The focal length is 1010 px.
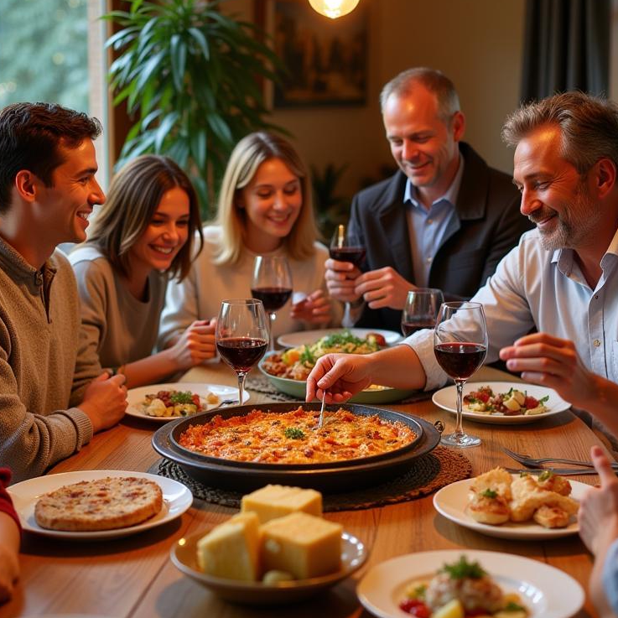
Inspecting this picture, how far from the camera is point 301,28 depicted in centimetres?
595

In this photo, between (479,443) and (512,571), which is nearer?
(512,571)

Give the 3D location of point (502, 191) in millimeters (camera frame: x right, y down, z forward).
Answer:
(717, -434, 3731)

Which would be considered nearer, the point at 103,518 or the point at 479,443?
the point at 103,518

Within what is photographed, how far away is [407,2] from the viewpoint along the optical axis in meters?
6.46

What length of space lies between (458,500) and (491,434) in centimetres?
52

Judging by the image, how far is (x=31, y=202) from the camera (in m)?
2.28

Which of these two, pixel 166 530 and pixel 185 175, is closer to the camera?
pixel 166 530

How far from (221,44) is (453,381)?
8.43ft

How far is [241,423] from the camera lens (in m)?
2.06

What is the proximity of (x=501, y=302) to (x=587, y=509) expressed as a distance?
141cm

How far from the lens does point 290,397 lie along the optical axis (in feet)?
8.28

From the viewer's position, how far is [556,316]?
8.95 ft

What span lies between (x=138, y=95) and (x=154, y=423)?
279 centimetres

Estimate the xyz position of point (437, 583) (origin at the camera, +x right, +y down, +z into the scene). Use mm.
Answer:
(171, 365, 1341)

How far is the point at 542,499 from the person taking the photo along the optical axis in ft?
5.36

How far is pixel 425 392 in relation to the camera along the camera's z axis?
2.57 meters

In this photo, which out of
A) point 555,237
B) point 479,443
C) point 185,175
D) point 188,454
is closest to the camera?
point 188,454

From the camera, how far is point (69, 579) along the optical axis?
1470 mm

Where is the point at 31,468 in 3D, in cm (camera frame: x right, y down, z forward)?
(-55, 32, 202)

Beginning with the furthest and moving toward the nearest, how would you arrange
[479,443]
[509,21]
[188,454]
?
[509,21] → [479,443] → [188,454]

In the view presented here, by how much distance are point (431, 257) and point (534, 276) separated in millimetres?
1079

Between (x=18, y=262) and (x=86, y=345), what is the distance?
52 centimetres
